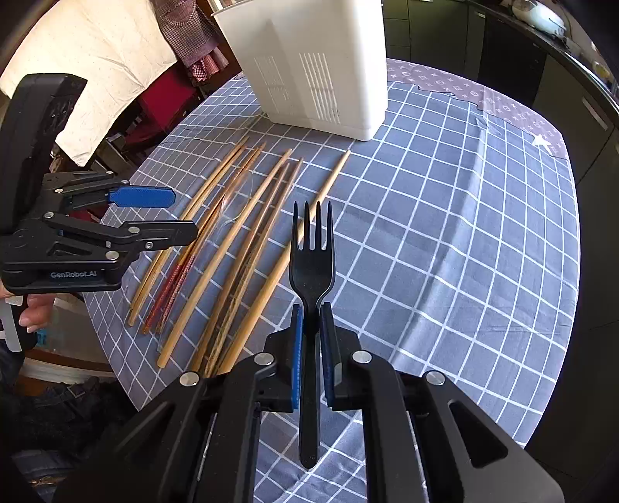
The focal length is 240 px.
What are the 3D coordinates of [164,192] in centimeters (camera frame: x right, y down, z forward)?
(-11.0, -4.8, 15.5)

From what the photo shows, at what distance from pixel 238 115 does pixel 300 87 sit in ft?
0.48

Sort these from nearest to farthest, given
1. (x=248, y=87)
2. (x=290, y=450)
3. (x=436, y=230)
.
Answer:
(x=290, y=450)
(x=436, y=230)
(x=248, y=87)

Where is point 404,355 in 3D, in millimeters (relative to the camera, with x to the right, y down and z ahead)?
(62, 64, 135)

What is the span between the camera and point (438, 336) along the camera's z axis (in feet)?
0.44

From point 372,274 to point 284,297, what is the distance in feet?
0.21

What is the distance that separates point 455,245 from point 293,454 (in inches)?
7.47

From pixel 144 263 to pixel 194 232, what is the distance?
0.14 metres

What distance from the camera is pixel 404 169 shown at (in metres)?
0.19

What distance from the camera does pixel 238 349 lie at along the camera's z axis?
0.525 feet

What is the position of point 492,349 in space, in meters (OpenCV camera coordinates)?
(0.128, 0.065, 0.118)

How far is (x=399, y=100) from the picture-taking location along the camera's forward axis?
0.738 ft

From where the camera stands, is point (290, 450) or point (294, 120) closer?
point (290, 450)

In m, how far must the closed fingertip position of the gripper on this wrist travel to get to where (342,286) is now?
0.04

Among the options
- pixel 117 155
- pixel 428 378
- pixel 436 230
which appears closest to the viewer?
pixel 428 378

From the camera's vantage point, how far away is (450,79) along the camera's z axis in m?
0.23

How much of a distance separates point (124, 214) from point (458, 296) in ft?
1.35

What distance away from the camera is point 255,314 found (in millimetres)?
168

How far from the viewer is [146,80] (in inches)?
25.99

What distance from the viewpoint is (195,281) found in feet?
0.64

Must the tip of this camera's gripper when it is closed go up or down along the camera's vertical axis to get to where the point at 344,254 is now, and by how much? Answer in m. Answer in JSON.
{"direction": "up", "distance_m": 0.037}

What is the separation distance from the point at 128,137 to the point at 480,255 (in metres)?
1.75

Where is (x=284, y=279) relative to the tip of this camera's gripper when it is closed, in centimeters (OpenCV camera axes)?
(-1.8, -1.9, 4.6)

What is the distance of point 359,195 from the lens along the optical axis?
18.7 centimetres

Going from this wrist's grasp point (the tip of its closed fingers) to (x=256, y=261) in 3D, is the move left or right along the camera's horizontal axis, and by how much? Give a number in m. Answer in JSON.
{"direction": "left", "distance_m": 0.041}

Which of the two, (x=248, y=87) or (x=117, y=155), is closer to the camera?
(x=248, y=87)

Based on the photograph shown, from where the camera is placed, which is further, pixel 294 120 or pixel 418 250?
pixel 294 120
